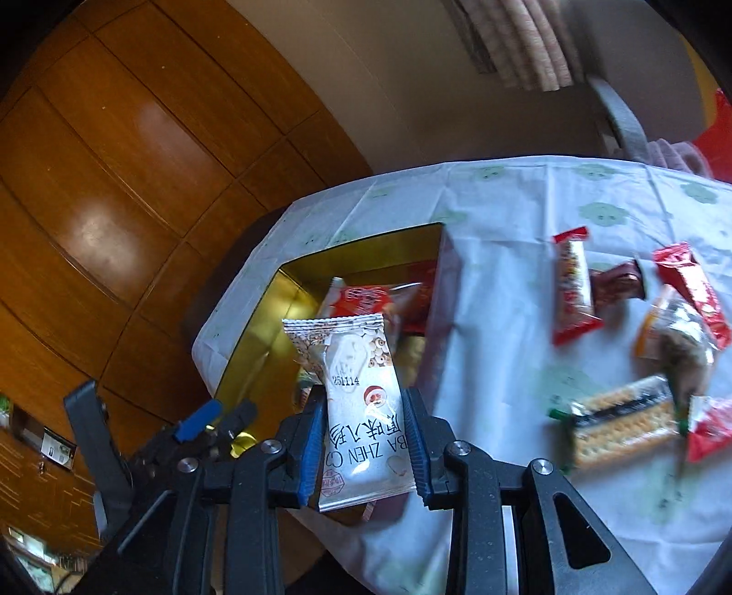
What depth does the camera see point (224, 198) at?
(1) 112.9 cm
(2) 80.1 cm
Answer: (1)
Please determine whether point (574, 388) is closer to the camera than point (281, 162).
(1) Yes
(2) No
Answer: (1)
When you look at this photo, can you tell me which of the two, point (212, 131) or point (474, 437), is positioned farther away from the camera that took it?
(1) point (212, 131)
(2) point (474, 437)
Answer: (1)
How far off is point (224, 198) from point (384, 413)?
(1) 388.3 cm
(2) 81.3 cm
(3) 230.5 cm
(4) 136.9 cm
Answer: (4)
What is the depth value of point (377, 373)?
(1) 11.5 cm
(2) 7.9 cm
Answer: (1)
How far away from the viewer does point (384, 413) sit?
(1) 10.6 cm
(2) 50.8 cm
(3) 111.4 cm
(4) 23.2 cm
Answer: (1)
